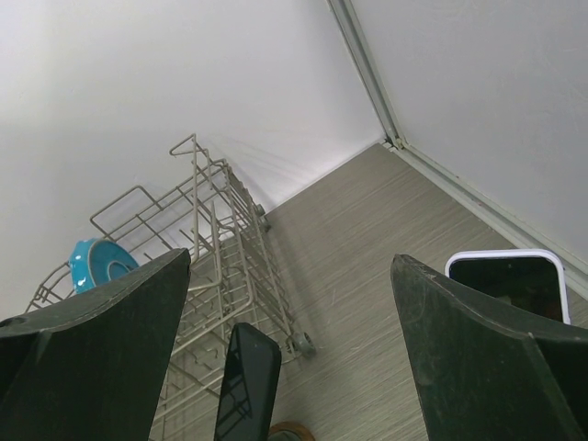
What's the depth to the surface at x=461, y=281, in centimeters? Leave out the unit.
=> 27
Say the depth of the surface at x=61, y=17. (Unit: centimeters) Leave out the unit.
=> 58
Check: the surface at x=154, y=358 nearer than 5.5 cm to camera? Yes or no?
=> No
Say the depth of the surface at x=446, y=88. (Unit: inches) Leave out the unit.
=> 20
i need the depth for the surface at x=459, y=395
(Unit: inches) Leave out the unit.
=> 3
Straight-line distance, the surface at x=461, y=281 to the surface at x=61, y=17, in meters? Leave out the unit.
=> 0.70
